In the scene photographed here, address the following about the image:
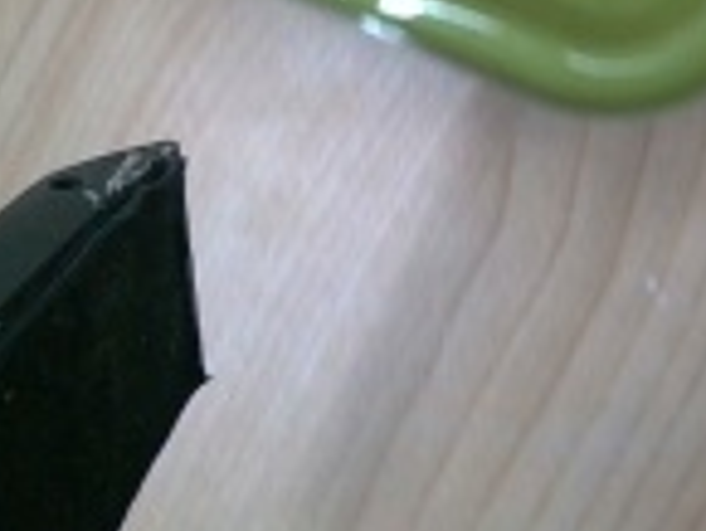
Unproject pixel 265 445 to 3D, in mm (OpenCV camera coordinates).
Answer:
(-13, 29, 179)

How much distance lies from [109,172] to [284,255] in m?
0.076

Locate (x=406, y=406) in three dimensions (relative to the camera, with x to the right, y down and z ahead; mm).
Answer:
(9, 22, 170)

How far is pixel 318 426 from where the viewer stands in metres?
0.175

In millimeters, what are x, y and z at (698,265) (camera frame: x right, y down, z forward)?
(51, 0, 152)

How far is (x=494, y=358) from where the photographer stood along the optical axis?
6.46 inches

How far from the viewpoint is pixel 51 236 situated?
8.5cm

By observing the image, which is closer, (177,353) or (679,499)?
(177,353)

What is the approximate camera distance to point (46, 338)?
7.9 centimetres

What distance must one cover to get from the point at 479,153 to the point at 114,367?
8.2 centimetres

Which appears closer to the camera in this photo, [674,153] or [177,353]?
[177,353]

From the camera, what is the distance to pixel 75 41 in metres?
0.171

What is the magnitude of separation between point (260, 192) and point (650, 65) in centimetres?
7.3

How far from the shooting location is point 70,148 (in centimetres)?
17.6

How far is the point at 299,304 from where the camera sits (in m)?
0.171

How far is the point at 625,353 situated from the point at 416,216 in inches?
1.50

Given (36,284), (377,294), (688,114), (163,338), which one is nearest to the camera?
(36,284)

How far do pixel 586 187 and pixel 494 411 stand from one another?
38 millimetres

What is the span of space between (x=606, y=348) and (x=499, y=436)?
22mm

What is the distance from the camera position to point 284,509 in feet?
0.592

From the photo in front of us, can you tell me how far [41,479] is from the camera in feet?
0.259

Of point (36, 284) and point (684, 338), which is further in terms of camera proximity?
point (684, 338)

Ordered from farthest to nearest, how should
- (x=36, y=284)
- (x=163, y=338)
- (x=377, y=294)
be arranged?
(x=377, y=294) > (x=163, y=338) > (x=36, y=284)
